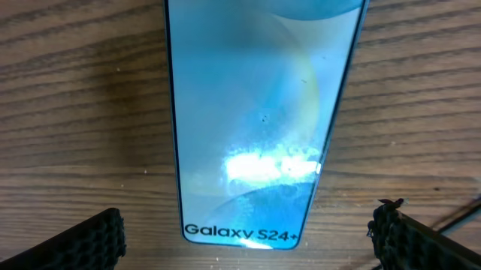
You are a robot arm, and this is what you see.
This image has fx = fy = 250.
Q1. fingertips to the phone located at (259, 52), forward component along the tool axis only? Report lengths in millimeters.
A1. I'd say 31 millimeters.

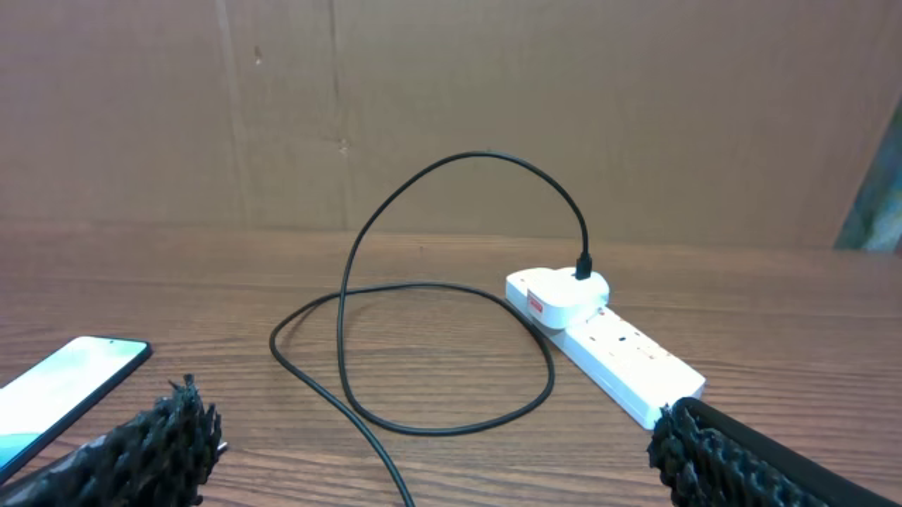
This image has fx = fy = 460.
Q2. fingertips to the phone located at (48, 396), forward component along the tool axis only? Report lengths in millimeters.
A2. I'd say 188 millimeters.

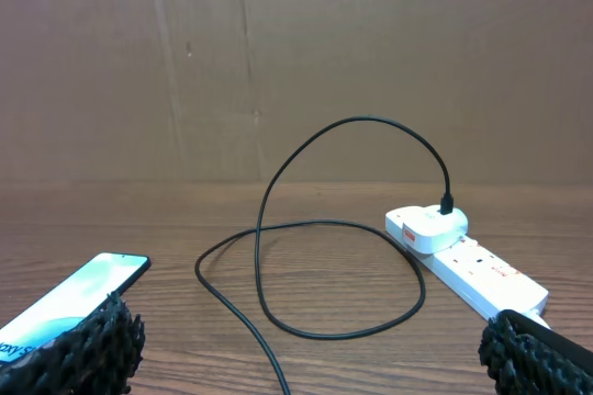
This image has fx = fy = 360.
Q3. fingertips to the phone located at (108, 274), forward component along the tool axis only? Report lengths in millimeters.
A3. I'd say 255 millimeters.

